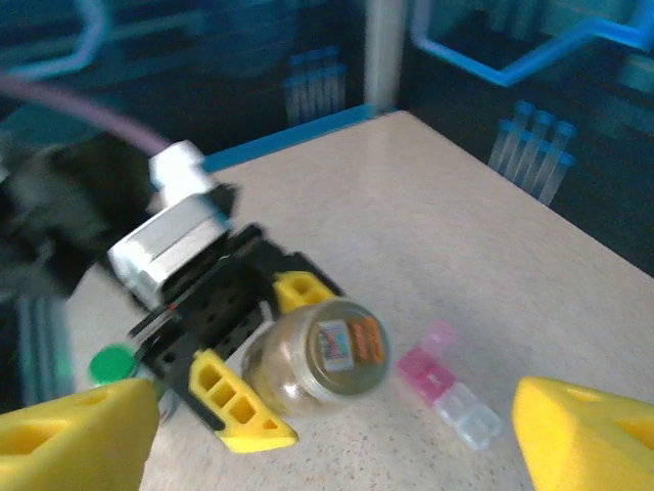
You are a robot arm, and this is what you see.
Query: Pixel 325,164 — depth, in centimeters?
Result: ~73.3 cm
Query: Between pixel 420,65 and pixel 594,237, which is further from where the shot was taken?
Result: Pixel 420,65
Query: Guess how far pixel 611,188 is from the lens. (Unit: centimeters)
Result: ~53.9 cm
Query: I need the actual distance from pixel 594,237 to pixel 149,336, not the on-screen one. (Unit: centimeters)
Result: ~62.0 cm
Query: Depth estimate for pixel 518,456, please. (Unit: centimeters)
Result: ~38.9 cm
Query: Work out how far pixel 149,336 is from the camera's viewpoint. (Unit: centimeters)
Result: ~20.7 cm
